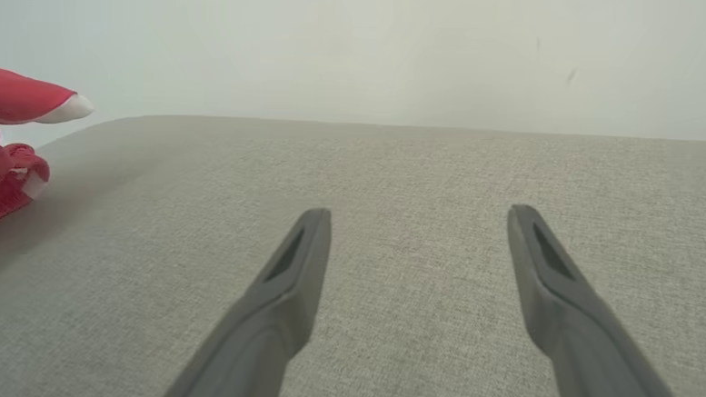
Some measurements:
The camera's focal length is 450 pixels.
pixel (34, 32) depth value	815 mm
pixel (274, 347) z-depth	82 mm
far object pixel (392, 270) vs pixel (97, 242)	Pixel (97, 242)
